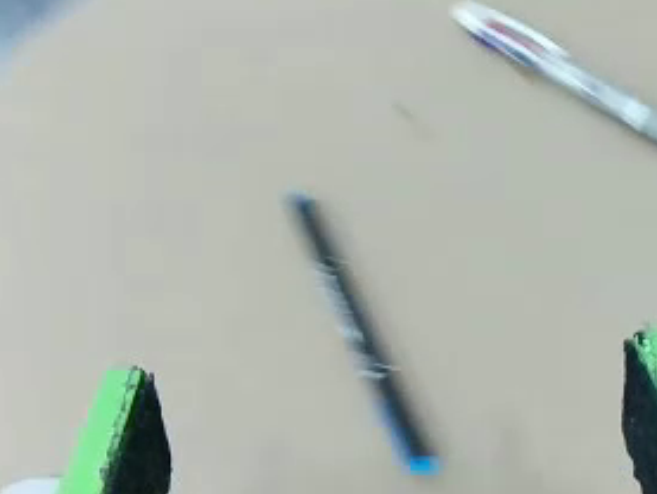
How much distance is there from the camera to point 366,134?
0.391m

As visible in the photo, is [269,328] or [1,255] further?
[1,255]

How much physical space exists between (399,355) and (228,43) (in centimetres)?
17.6

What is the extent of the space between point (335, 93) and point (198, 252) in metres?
0.099

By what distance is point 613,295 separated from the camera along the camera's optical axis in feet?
1.141

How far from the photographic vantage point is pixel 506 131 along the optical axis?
1.222ft

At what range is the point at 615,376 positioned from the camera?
0.342 m

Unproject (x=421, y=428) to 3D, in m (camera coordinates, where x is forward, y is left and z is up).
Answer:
(0.361, -0.039, -0.078)

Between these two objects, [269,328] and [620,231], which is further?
[269,328]

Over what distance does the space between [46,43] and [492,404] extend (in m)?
0.304

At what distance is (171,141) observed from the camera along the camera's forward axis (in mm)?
419

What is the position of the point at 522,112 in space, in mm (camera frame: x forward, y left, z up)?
(372, -86, 59)

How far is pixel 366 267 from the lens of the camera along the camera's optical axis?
0.380 metres

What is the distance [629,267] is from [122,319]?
0.774ft

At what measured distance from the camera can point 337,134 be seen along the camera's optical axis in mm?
395

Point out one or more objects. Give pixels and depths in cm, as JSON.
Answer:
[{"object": "dark teal-tipped pen", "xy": [359, 328], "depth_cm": 36.9}]

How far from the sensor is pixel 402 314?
372mm
